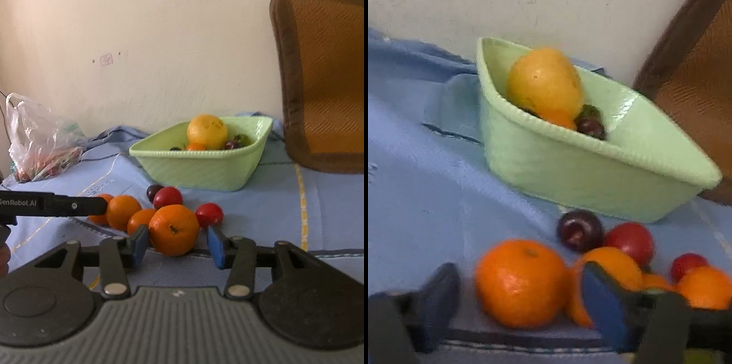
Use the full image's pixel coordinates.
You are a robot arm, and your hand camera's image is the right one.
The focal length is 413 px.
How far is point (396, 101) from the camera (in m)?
0.27
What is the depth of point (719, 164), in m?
0.46
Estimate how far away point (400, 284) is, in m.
0.16
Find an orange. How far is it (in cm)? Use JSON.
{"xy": [520, 282], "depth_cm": 15.3}
